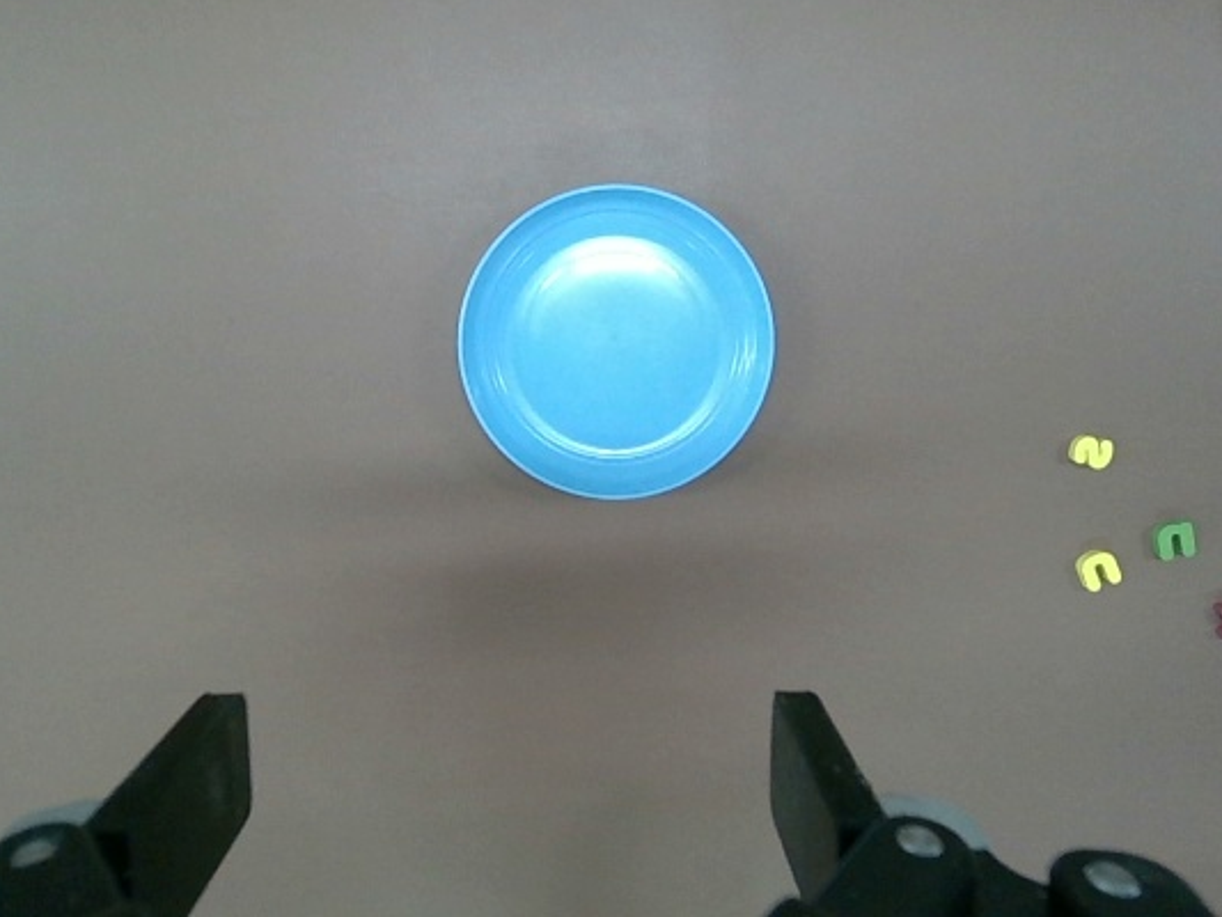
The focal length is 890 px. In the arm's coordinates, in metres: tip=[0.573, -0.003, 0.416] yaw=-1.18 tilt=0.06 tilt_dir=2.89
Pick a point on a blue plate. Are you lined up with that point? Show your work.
Blue plate: at (615, 315)
Where the gripper would land: (576, 385)
Error right in the image ≈ 0.026 m
Error up in the image ≈ 0.044 m
Image right, in the arm's axes = (cos(yaw), sin(yaw)) = (cos(-1.18), sin(-1.18)) = (0.381, -0.925)
Image up, in the arm's axes = (-sin(yaw), cos(yaw)) = (0.925, 0.381)
Move = error right · image right + error up · image up = 0.026 · (0.381, -0.925) + 0.044 · (0.925, 0.381) = (0.051, -0.007) m
Target = tip + move = (0.573, -0.003) + (0.051, -0.007) = (0.624, -0.010) m
Length of the move = √(0.051² + (-0.007)²) = 0.051 m
Lined up (within 0.02 m)? 0.051 ≥ 0.02, so no
